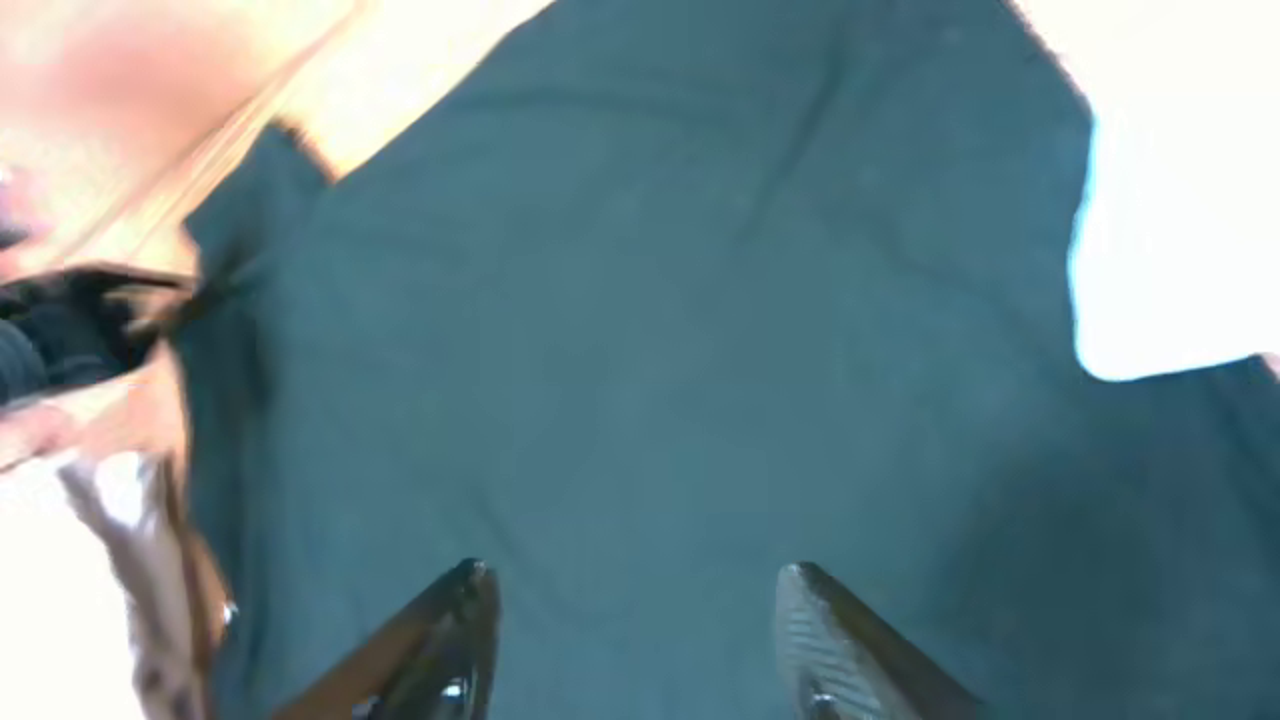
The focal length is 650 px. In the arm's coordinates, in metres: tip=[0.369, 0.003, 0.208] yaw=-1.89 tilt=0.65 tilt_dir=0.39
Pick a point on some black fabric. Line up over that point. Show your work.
Black fabric: at (637, 351)
Spot straight below the gripper: (852, 460)
Error right in the picture ≈ -0.109 m
Error up in the picture ≈ 0.052 m
Picture right, in the arm's axes = (cos(yaw), sin(yaw)) = (cos(-1.89), sin(-1.89)) = (-0.314, -0.949)
Picture up, in the arm's axes = (-sin(yaw), cos(yaw)) = (0.949, -0.314)
Move = error right * picture right + error up * picture up = -0.109 * (-0.314, -0.949) + 0.052 * (0.949, -0.314) = (0.084, 0.087) m
New position = tip + move = (0.369, 0.003) + (0.084, 0.087) = (0.453, 0.090) m
Distance to move = sqrt(0.084^2 + 0.087^2) = 0.121 m
Lined up before moving (within 0.02 m)? 0.121 >= 0.02, so no
